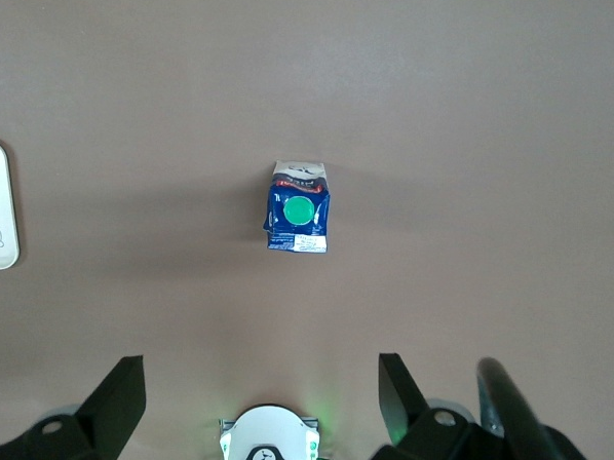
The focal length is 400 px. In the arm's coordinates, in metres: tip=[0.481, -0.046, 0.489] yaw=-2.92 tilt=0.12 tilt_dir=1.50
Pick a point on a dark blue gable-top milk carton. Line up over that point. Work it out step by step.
Dark blue gable-top milk carton: pixel (298, 201)
Going straight down, the gripper lands at: (283, 210)
Offset right in the picture ~ 0.016 m
Offset up in the picture ~ 0.010 m
Picture right, in the arm's axes = (cos(yaw), sin(yaw)) = (cos(-2.92), sin(-2.92)) = (-0.976, -0.220)
Picture up, in the arm's axes = (-sin(yaw), cos(yaw)) = (0.220, -0.976)
Move = offset right * picture right + offset up * picture up = 0.016 * (-0.976, -0.220) + 0.010 * (0.220, -0.976) = (-0.013, -0.013) m
New position = tip + move = (0.481, -0.046) + (-0.013, -0.013) = (0.468, -0.059) m
Distance to move = sqrt((-0.013)**2 + (-0.013)**2) = 0.018 m
Lined up before the move (within 0.02 m)? 0.018 < 0.02, so yes
